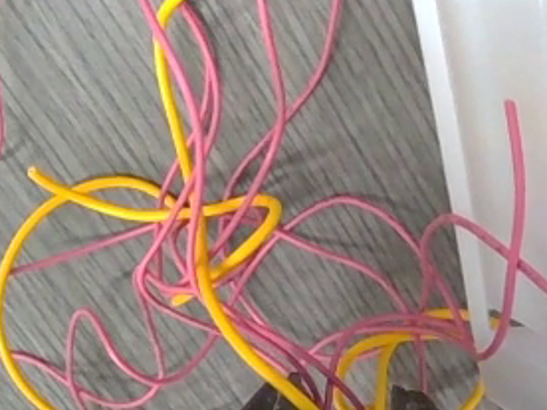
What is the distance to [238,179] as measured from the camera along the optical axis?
0.166 metres

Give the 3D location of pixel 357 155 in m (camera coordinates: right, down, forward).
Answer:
(0.016, -0.009, 0.158)

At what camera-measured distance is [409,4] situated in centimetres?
14.5

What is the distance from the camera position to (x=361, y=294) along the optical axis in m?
0.169

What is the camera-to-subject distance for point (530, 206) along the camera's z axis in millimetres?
110

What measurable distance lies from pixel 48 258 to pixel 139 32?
54 mm

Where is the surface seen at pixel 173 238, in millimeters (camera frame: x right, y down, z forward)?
(-19, 7, 173)

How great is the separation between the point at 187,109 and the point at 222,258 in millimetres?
29

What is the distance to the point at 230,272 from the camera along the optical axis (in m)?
0.169

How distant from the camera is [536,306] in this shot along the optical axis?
116 millimetres

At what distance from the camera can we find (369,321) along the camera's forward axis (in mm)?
168

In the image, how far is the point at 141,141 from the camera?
0.552 feet

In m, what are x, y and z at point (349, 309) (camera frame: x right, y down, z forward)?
(0.016, 0.021, 0.171)

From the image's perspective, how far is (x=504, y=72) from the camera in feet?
0.347
